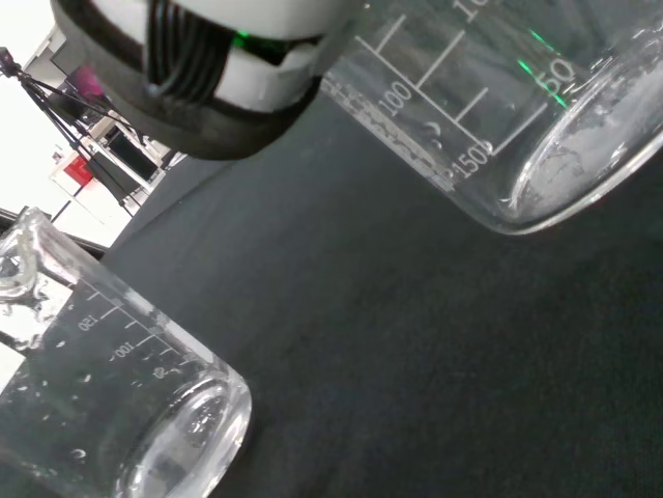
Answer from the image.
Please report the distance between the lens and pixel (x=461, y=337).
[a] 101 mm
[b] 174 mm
[b] 174 mm
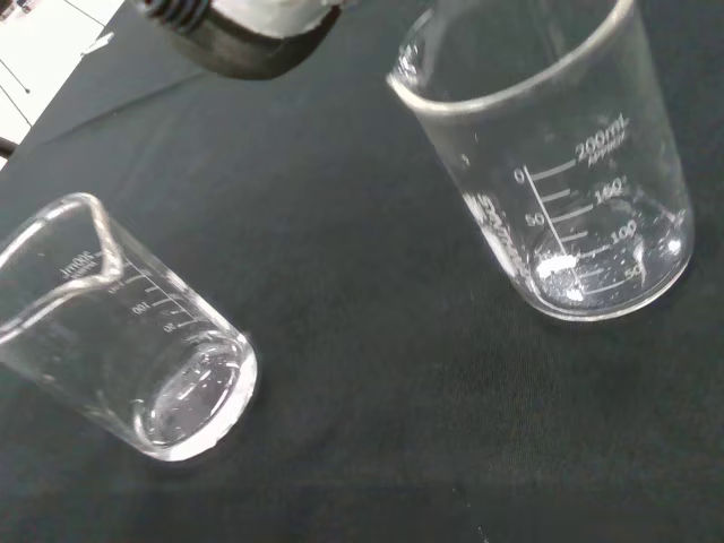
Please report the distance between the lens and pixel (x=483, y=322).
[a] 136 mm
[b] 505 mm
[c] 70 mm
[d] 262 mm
[d] 262 mm
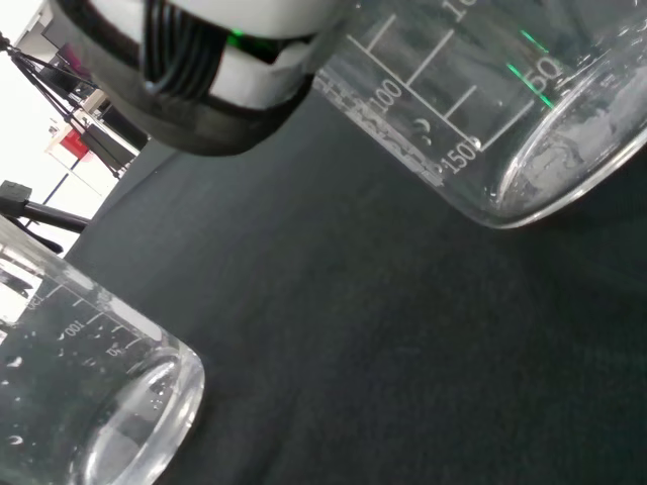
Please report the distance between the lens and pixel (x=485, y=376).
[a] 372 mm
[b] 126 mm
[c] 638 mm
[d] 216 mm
[b] 126 mm
